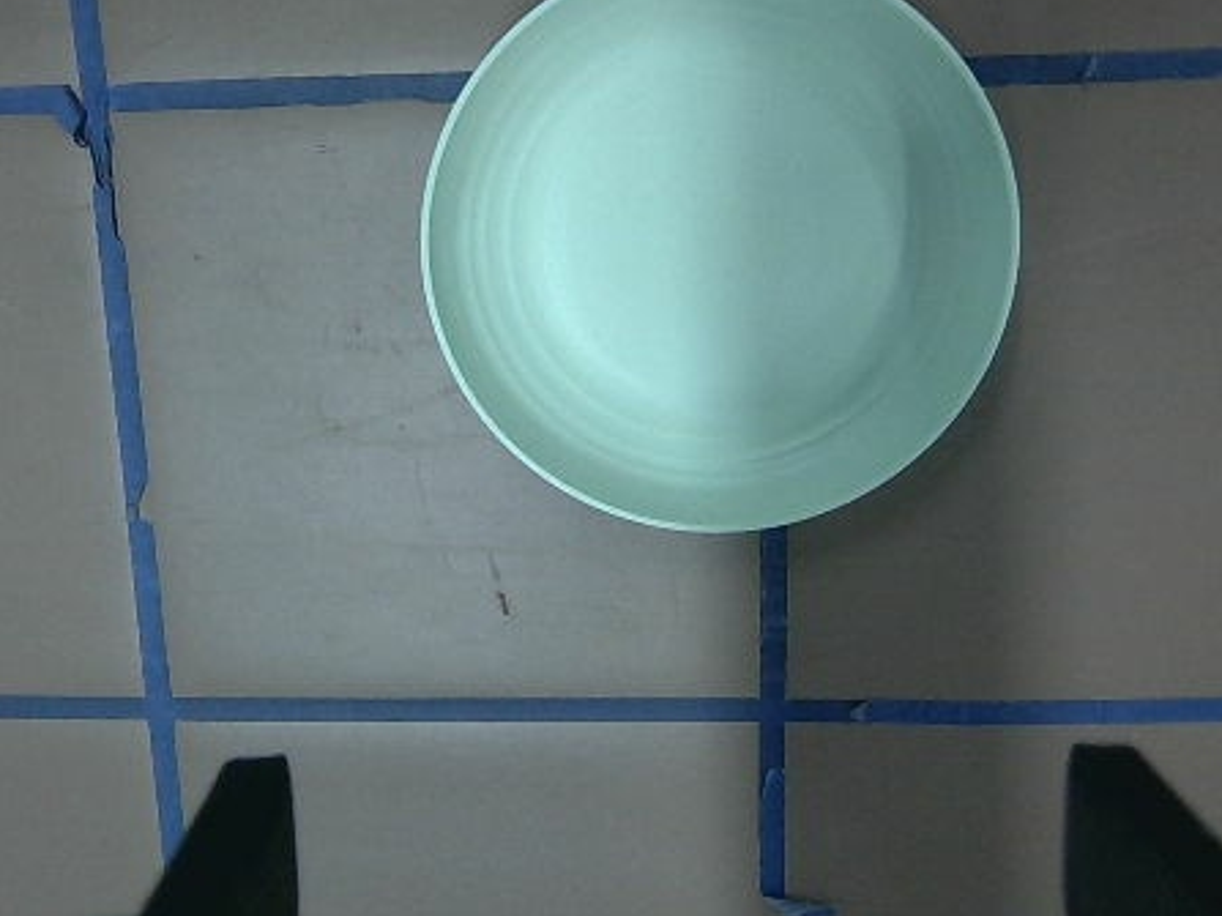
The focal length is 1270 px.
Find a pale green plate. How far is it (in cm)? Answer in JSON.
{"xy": [725, 233], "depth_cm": 44.7}
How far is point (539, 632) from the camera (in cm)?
49.0
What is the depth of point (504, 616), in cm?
48.9
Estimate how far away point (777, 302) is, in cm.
45.1
